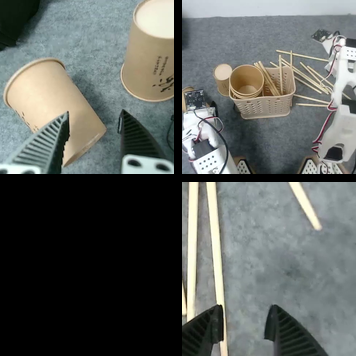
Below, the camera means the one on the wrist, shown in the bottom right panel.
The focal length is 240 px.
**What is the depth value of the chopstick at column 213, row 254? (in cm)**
That's 16.7 centimeters.

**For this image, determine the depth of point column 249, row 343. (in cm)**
The camera is 20.2 centimeters from point column 249, row 343.

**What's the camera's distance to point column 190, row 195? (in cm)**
Depth: 15.2 centimeters.

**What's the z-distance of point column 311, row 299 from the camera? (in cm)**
I'd estimate 20.4 centimeters.

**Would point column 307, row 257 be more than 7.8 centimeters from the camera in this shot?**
Yes.

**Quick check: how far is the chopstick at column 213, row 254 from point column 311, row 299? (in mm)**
Roughly 91 millimeters in a straight line.

